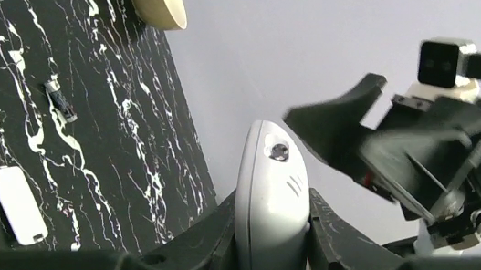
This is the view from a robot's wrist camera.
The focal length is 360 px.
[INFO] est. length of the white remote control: 6.2 centimetres
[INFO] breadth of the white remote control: 2.3 centimetres
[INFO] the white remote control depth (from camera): 26.8 centimetres
